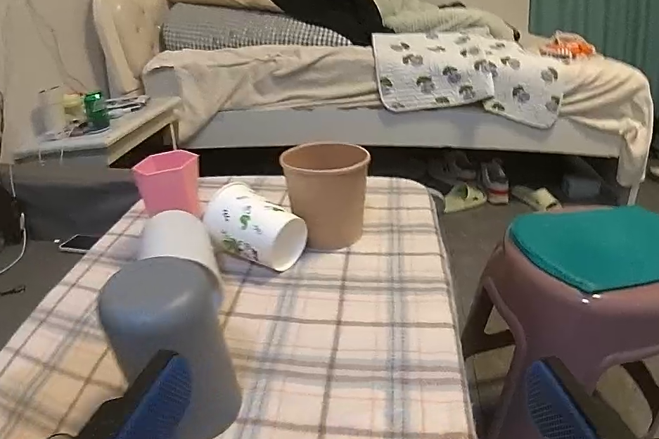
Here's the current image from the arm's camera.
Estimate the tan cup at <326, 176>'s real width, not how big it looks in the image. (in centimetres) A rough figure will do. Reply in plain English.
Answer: Side to side, the width of the tan cup at <326, 176> is about 7 cm.
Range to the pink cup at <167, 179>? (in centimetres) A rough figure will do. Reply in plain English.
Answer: Looking through the camera, the pink cup at <167, 179> is about 39 cm away.
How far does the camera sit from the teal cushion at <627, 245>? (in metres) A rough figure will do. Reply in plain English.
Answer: The distance from the camera to the teal cushion at <627, 245> is 0.51 m.
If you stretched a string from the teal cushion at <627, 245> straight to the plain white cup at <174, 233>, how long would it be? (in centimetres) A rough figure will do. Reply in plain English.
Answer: The vector from the teal cushion at <627, 245> to the plain white cup at <174, 233> has a length of 54 cm.
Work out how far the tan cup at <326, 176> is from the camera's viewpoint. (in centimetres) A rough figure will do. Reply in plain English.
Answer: Measured from the camera, the tan cup at <326, 176> is 39 cm away.
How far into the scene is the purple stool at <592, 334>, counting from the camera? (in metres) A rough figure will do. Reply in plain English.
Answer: The purple stool at <592, 334> is at a depth of 0.43 m.
